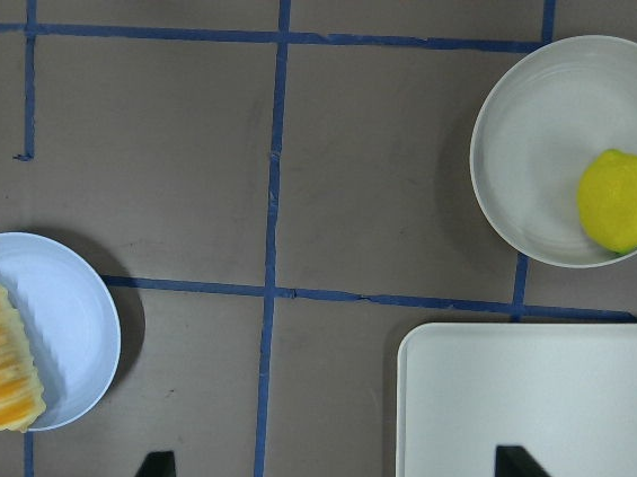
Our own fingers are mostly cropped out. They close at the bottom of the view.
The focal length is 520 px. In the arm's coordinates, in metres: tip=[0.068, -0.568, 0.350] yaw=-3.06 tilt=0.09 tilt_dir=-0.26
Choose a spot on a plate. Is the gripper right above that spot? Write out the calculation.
Plate: pixel (61, 298)
Spot straight below the gripper: (335, 306)
Offset right in the picture ≈ -0.275 m
Offset up in the picture ≈ 0.010 m
Picture right, in the arm's axes = (cos(yaw), sin(yaw)) = (cos(-3.06), sin(-3.06)) = (-0.997, -0.082)
Picture up, in the arm's axes = (-sin(yaw), cos(yaw)) = (0.082, -0.997)
Move = offset right * picture right + offset up * picture up = -0.275 * (-0.997, -0.082) + 0.010 * (0.082, -0.997) = (0.275, 0.013) m
New position = tip + move = (0.068, -0.568) + (0.275, 0.013) = (0.343, -0.555) m
Length of the move = sqrt(0.275^2 + 0.013^2) = 0.275 m
Lined up (within 0.02 m)? 0.275 >= 0.02, so no
